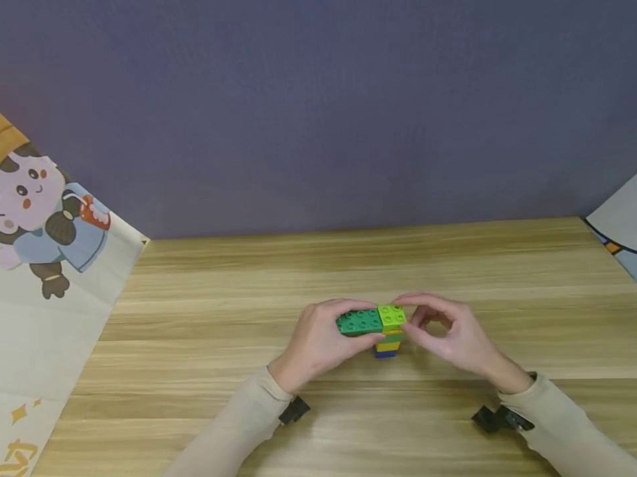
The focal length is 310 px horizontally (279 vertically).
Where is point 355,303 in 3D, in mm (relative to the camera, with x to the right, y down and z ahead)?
(50, 97, 422)

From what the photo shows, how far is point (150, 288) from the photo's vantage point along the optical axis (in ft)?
2.116

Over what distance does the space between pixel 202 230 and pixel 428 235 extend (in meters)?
0.521

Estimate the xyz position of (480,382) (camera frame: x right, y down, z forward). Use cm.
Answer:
(24.9, 24.8, 49.3)

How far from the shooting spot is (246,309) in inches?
23.51

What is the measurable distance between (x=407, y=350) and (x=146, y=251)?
0.627 m

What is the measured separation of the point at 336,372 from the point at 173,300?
359 millimetres

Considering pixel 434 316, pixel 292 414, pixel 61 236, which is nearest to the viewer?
pixel 292 414

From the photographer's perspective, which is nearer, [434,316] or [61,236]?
[434,316]

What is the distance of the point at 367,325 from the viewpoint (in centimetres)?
41.5

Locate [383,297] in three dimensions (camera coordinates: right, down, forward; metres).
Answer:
(0.123, 0.124, 0.596)

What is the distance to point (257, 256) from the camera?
68.7 cm

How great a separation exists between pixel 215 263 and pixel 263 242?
0.391 feet

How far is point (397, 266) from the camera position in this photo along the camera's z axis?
64.1 centimetres

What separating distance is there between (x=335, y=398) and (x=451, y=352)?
21.4cm

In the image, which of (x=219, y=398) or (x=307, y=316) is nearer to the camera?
(x=307, y=316)

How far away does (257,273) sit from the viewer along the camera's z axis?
0.654 meters

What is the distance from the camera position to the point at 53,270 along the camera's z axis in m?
0.490

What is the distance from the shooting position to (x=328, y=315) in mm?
391

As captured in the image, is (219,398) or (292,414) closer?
(292,414)

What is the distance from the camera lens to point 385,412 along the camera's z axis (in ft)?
1.524

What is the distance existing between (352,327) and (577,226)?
592 mm

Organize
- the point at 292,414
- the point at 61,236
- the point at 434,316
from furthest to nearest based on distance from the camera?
the point at 61,236 → the point at 434,316 → the point at 292,414
